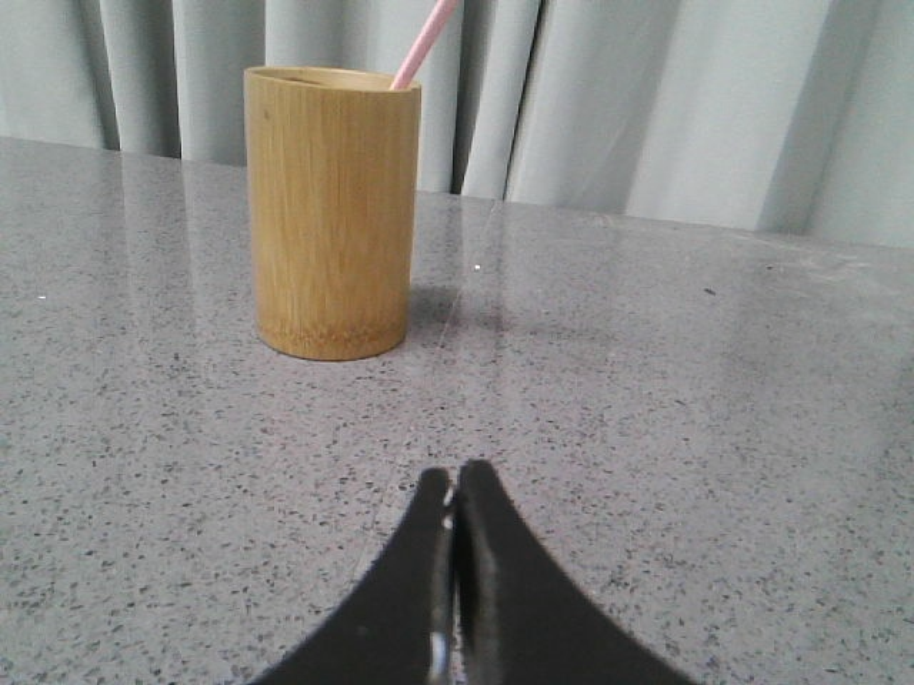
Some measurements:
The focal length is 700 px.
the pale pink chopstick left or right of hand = left
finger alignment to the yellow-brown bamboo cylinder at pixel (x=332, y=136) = left 5.5 cm, up 4.2 cm
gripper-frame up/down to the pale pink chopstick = up 7.7 cm
